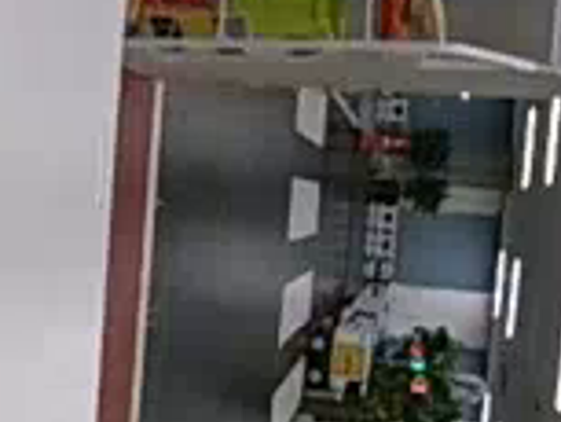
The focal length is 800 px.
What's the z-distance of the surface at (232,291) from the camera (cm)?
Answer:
496.8 cm.
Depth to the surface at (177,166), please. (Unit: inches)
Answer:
140.9 in.
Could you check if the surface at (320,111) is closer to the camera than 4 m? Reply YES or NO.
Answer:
NO.
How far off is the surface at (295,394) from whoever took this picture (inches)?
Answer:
325.8 in.
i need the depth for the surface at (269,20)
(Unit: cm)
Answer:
152.0 cm.
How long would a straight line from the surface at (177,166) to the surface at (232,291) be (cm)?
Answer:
156.5 cm.
